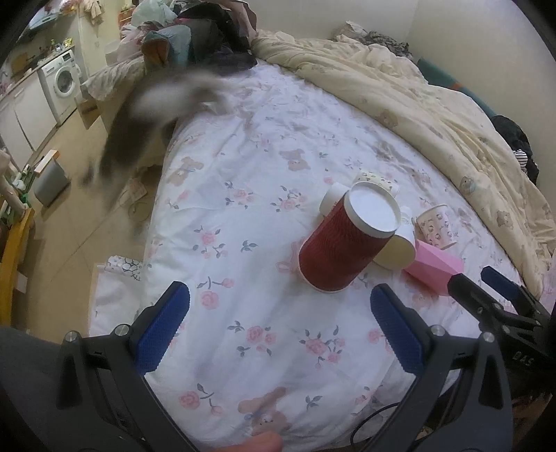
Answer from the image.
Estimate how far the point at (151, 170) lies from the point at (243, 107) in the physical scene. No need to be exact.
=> Around 741 millimetres, point to point.
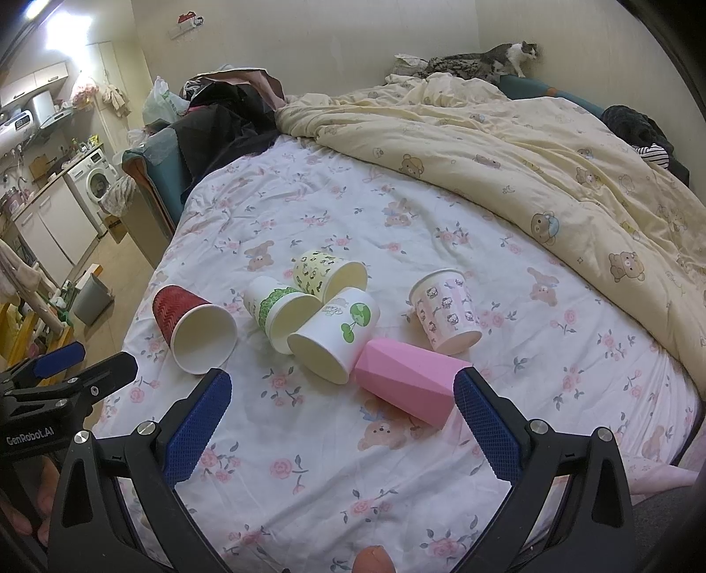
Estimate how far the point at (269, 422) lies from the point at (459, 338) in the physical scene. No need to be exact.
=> Around 207 millimetres, point to point.
